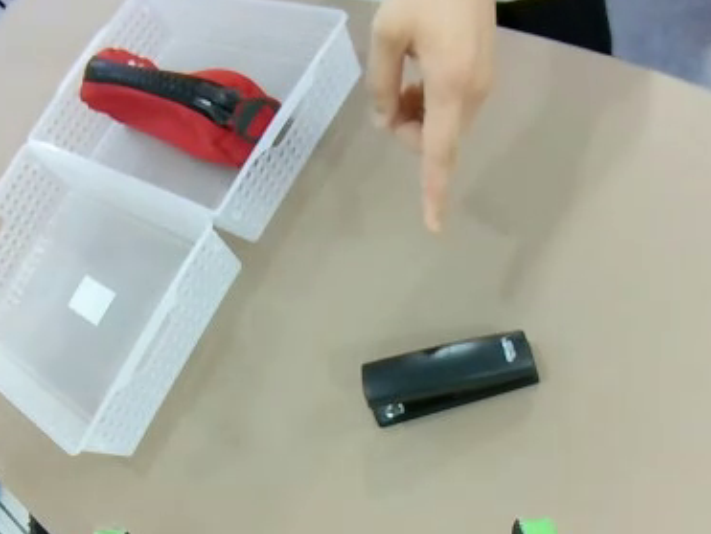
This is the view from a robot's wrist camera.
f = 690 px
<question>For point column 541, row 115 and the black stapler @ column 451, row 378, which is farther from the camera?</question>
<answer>point column 541, row 115</answer>
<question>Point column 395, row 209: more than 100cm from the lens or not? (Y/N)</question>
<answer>N</answer>
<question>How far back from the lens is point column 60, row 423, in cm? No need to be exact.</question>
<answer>54cm</answer>
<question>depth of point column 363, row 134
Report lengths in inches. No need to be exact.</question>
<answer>24in</answer>
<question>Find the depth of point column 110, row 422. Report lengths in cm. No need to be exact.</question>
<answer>51cm</answer>
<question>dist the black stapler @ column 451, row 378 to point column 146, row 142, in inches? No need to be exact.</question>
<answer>17in</answer>
